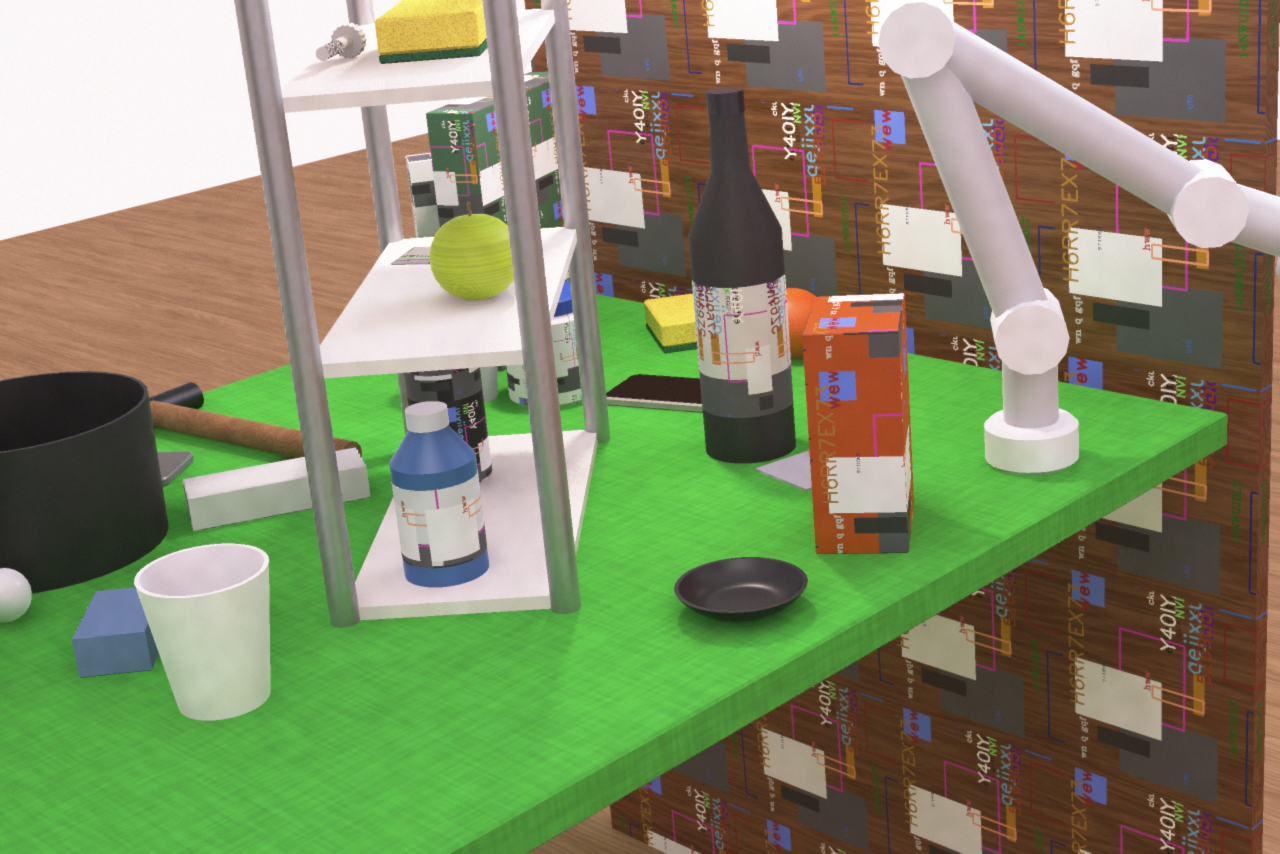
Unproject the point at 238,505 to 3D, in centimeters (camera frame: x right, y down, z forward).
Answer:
(-32.4, 6.3, 156.4)

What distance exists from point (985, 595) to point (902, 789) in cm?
28.3

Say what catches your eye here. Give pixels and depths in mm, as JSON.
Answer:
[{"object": "box", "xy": [114, 635], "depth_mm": 1311}, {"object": "bottle", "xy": [740, 300], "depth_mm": 1549}]

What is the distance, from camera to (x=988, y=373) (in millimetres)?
1758

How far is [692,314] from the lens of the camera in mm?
1915

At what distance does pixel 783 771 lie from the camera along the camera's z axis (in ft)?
7.23

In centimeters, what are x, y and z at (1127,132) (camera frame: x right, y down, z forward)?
(36.7, -22.2, 146.2)

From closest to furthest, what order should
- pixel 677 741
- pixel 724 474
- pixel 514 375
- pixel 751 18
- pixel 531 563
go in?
pixel 677 741 → pixel 531 563 → pixel 724 474 → pixel 514 375 → pixel 751 18

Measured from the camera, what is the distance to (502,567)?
55.53 inches

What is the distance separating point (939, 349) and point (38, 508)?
85.1 centimetres

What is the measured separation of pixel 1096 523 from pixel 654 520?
1.639 ft

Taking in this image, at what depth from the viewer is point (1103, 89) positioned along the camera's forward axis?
1.64 m

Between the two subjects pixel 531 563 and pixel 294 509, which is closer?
pixel 531 563

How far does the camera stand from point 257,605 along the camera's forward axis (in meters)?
1.23

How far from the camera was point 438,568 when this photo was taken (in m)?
1.38

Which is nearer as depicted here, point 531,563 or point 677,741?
point 677,741

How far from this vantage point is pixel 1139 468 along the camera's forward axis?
4.998 ft

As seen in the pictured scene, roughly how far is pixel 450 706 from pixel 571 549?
0.16 meters
